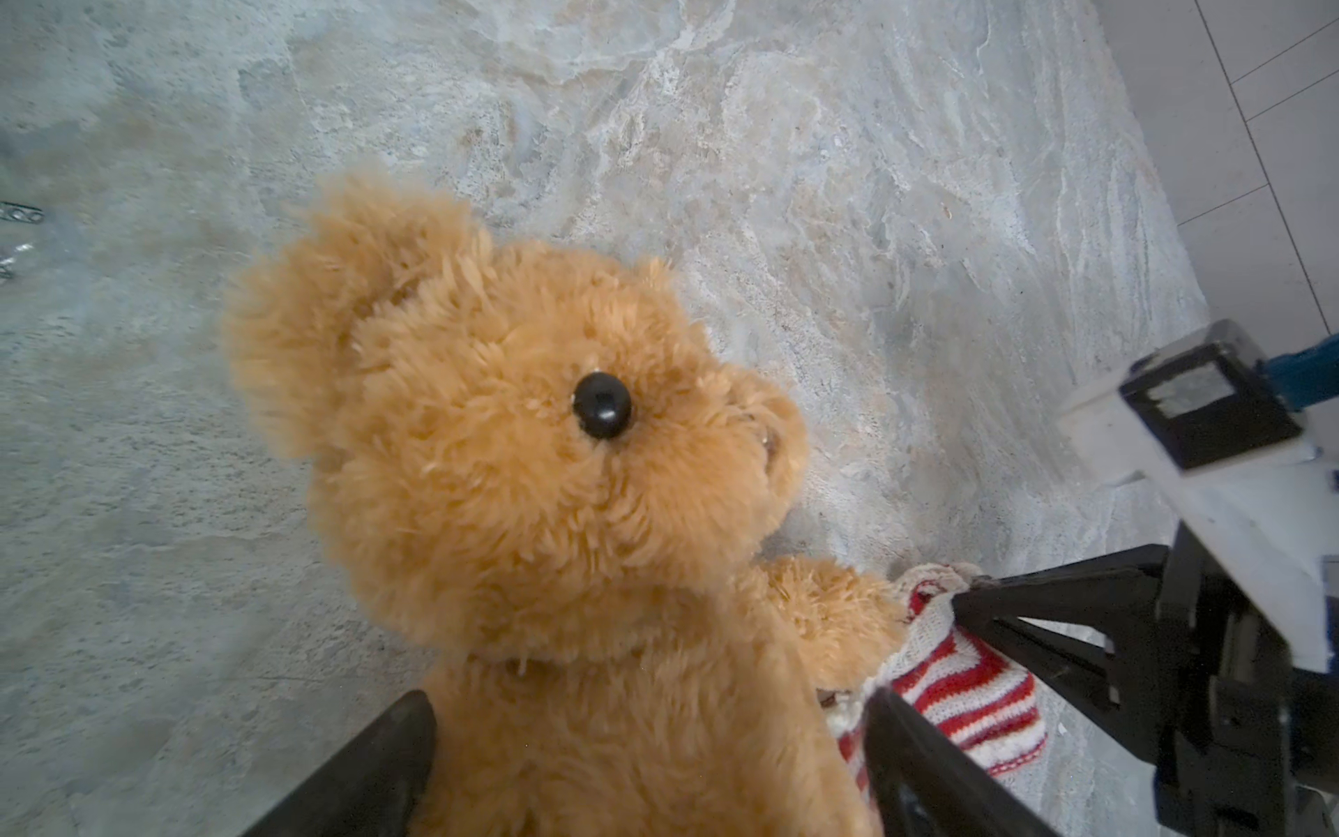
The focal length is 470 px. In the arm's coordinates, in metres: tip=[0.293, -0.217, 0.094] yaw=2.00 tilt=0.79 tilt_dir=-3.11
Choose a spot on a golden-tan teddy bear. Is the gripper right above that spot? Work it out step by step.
Golden-tan teddy bear: at (555, 472)
Spot straight below the gripper: (554, 652)
Error right in the image ≈ -0.018 m
Error up in the image ≈ 0.048 m
Image right, in the arm's axes = (cos(yaw), sin(yaw)) = (cos(2.00), sin(2.00)) = (-0.416, 0.909)
Image up, in the arm's axes = (-sin(yaw), cos(yaw)) = (-0.909, -0.416)
Move = error right · image right + error up · image up = -0.018 · (-0.416, 0.909) + 0.048 · (-0.909, -0.416) = (-0.036, -0.036) m
Target = tip + move = (0.293, -0.217) + (-0.036, -0.036) = (0.257, -0.253) m
Distance to move = √((-0.036)² + (-0.036)²) = 0.051 m
Lined up (within 0.02 m)? 0.051 ≥ 0.02, so no
